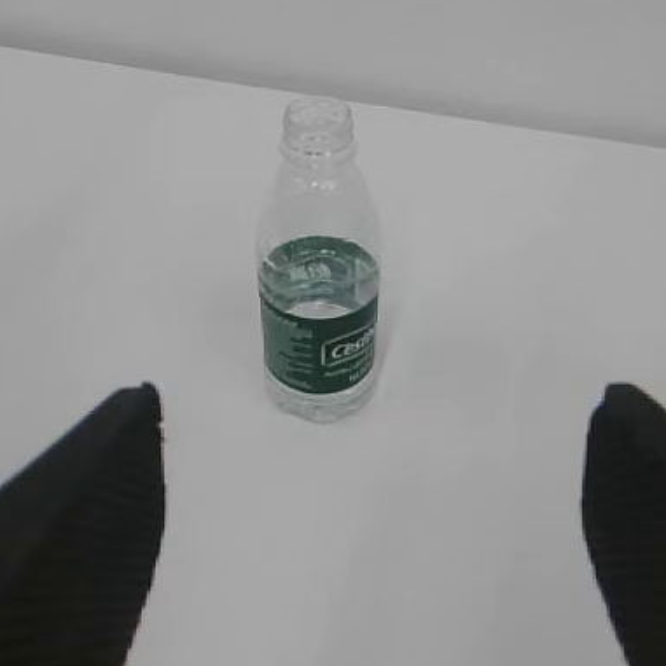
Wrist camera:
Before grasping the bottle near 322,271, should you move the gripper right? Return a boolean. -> false
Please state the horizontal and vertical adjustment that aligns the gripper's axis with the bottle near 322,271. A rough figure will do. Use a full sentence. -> In the end effector's frame, pointing the fingers straight at the bottle near 322,271 calls for a shift of 1 in left and 4 in down.
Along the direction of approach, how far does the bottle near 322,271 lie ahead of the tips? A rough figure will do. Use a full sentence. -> Only counting the approach direction, the bottle near 322,271 is forward of the fingertip plane by 10 in.
